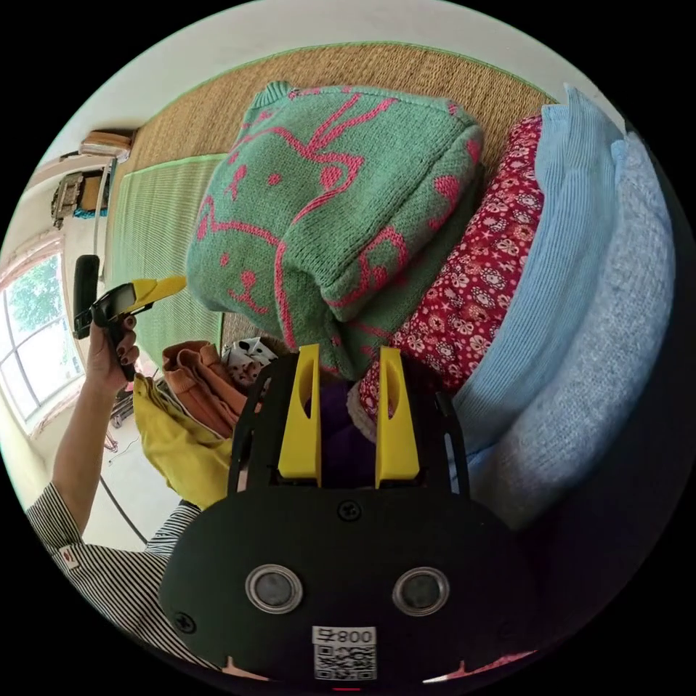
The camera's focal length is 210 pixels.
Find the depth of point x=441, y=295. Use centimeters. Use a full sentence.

Seen from the camera, point x=441, y=295 lies at a depth of 16.8 cm.

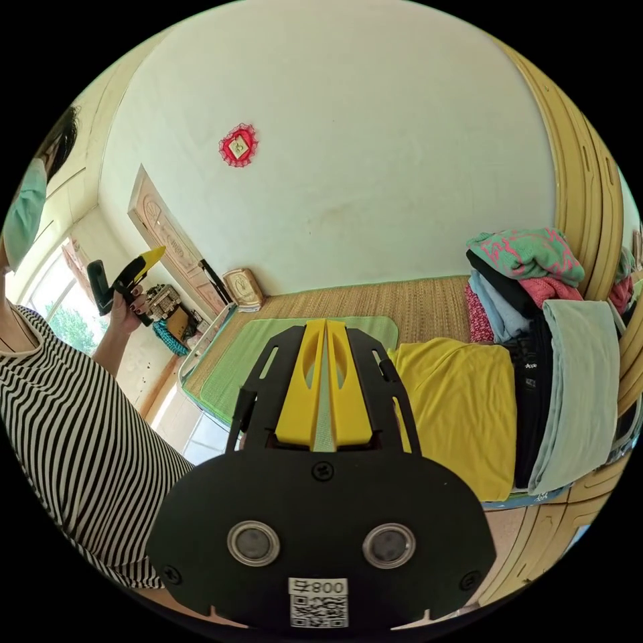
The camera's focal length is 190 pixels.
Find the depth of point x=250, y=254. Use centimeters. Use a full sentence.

Seen from the camera, point x=250, y=254 lies at a depth of 112.5 cm.

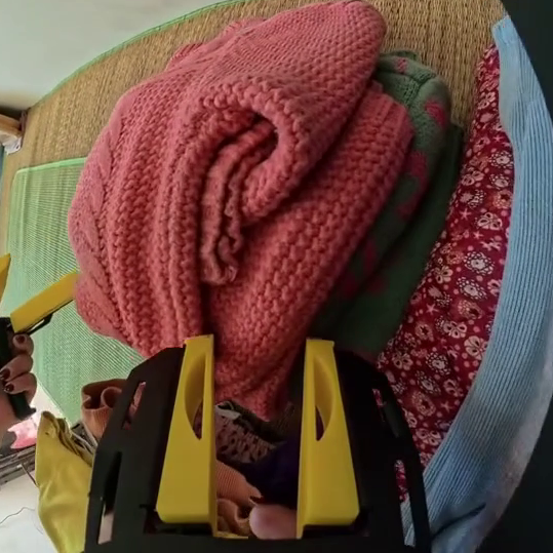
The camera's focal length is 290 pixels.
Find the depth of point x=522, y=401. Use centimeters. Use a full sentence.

Seen from the camera, point x=522, y=401 lies at a depth of 10.9 cm.

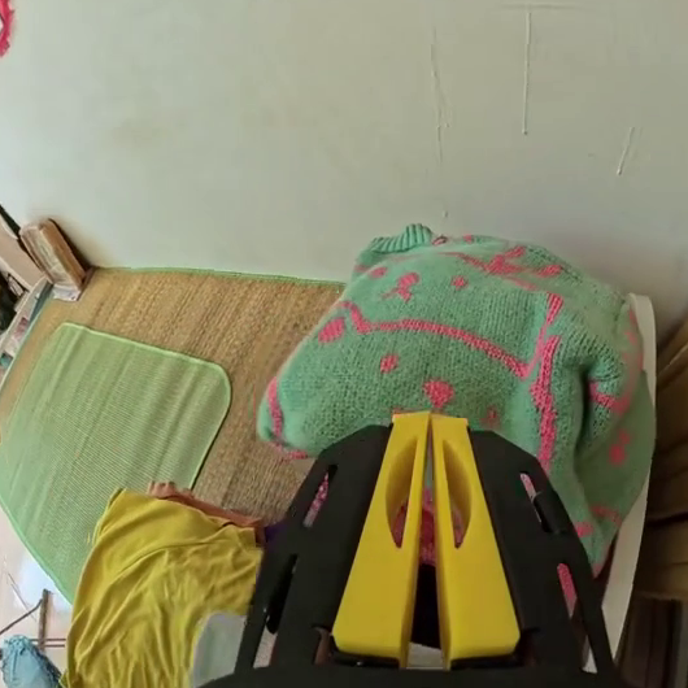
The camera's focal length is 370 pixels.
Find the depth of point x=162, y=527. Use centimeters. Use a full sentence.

Seen from the camera, point x=162, y=527 lies at a depth of 43.5 cm.

